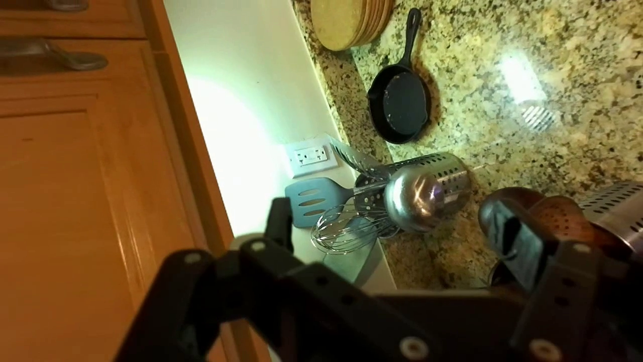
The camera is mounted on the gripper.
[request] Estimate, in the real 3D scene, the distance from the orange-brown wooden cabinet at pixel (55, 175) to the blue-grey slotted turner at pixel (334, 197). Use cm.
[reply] 44.1 cm.
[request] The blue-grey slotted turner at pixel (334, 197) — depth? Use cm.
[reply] 64.3 cm.
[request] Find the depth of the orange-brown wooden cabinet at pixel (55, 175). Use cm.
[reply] 25.3 cm.
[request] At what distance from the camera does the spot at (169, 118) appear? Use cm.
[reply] 29.9 cm.
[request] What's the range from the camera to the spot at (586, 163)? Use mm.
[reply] 507 mm.
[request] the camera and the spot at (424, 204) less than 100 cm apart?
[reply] Yes.
